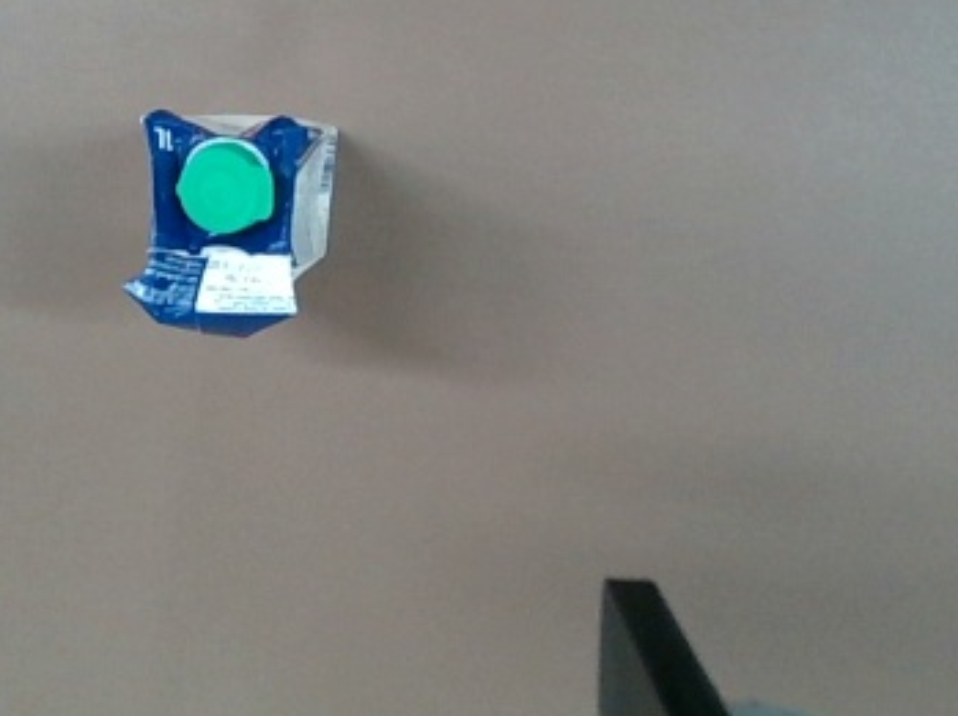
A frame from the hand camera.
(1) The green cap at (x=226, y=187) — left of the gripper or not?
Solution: Yes
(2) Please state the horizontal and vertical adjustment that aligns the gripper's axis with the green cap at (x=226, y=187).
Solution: 3.8 centimeters left; 4.5 centimeters up
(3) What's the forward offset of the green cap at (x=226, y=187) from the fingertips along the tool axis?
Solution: 22.0 centimeters
